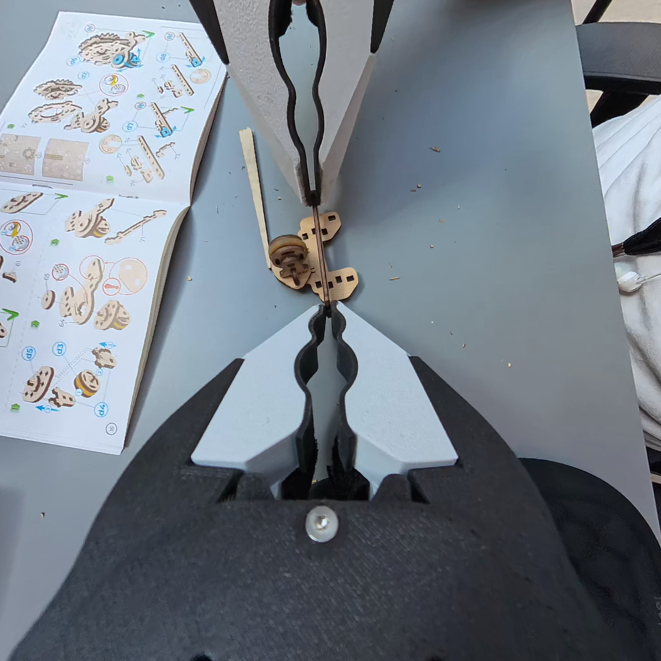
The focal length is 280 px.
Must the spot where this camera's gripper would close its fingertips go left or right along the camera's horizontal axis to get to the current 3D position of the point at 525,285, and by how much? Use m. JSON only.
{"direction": "right", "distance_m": 0.119}

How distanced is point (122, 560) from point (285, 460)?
3.4 centimetres

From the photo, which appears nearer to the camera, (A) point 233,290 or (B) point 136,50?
(A) point 233,290

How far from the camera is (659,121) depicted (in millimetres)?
207

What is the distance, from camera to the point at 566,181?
18.3 centimetres

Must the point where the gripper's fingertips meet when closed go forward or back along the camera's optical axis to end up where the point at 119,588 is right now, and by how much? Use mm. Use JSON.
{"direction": "back", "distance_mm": 110}

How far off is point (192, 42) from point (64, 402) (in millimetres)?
266

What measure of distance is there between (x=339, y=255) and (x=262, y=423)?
126 mm

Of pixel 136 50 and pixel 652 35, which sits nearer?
pixel 136 50

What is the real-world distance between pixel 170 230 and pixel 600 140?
0.367 metres

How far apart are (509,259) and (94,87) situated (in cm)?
31.0

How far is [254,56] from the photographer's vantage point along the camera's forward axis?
11.2cm

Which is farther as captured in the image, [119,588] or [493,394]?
[493,394]

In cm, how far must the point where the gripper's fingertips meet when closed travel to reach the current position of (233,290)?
6.2

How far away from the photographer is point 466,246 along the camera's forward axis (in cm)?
17.4

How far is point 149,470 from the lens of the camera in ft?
0.206

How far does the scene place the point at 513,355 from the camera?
0.524ft

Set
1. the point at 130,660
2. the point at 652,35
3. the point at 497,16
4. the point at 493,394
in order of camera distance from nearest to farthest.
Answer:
the point at 130,660 < the point at 493,394 < the point at 497,16 < the point at 652,35

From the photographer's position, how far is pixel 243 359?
0.096m

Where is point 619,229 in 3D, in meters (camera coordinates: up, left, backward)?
(0.073, -0.209, -0.201)

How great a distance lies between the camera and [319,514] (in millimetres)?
52

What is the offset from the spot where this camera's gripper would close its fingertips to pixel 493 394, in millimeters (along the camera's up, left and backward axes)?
(-50, -92, -3)

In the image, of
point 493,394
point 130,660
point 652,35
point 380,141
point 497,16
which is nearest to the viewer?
point 130,660

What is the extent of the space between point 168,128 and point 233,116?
0.146ft

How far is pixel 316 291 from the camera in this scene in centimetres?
16.5

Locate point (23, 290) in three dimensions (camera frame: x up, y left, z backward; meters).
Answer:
(0.023, 0.178, -0.161)

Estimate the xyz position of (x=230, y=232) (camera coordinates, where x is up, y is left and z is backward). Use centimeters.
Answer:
(6.3, 6.4, -17.8)
